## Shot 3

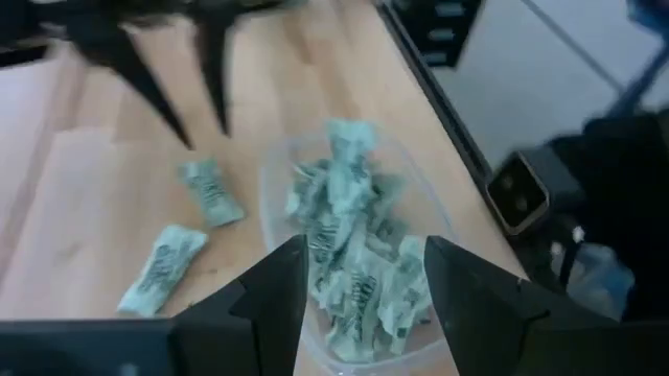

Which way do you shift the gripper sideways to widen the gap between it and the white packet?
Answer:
Right.
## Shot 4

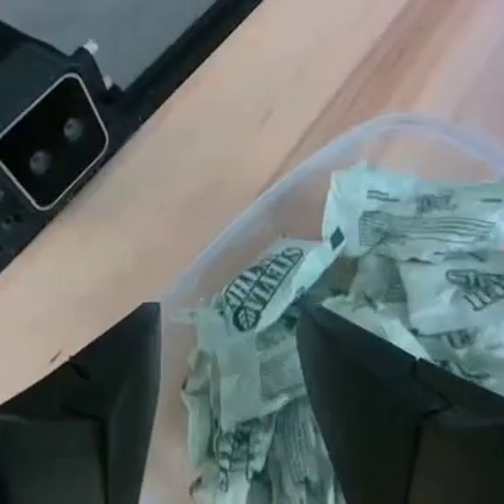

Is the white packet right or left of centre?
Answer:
Right.
